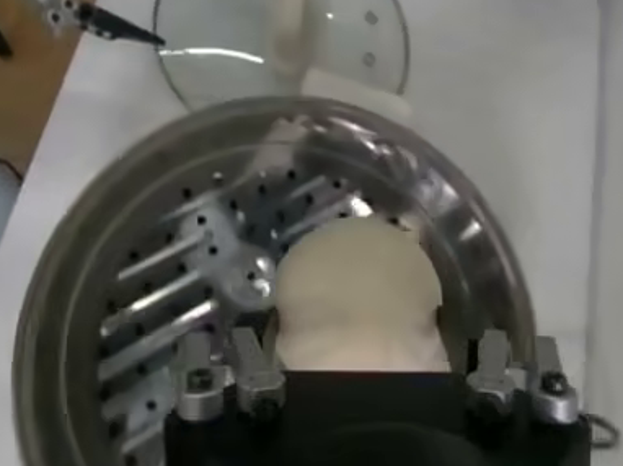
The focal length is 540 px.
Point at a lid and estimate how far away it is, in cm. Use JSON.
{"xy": [274, 10], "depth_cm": 54.1}
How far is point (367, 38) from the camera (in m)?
0.60
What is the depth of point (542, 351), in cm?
17.7
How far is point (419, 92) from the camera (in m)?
0.60
